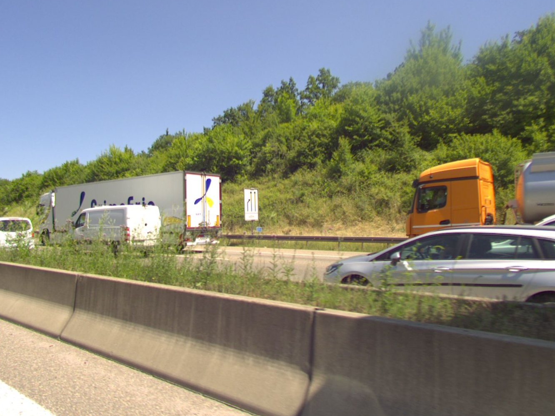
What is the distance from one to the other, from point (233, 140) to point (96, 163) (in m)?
29.8

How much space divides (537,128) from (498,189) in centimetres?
1961

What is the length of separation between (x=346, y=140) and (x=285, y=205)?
8.00 meters

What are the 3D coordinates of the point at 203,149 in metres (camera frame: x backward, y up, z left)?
(-42.32, 5.88, 7.64)

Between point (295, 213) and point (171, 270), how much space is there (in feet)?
57.0

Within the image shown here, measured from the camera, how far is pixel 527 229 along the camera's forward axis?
20.5 feet

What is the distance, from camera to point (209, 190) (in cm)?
2037

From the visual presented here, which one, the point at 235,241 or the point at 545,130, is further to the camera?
the point at 545,130

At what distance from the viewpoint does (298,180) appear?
34614 mm

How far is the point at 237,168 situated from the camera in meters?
41.9

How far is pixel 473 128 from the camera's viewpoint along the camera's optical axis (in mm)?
33047

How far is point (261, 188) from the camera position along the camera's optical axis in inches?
1515

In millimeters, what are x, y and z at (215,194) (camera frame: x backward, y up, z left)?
(-20728, 659, 3139)

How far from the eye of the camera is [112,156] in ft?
185

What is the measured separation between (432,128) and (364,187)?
25.5 ft

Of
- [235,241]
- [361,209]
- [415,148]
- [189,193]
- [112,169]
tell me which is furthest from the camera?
[112,169]

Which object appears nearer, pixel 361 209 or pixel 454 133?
pixel 361 209

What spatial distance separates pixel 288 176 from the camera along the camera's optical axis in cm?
3804

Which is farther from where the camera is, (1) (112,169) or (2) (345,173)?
(1) (112,169)

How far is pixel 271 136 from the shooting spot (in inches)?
1648

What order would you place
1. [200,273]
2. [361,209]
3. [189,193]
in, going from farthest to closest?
1. [361,209]
2. [189,193]
3. [200,273]

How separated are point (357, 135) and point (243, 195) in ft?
45.7

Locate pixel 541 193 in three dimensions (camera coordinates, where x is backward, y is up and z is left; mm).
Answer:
(-12584, 401, -7342)
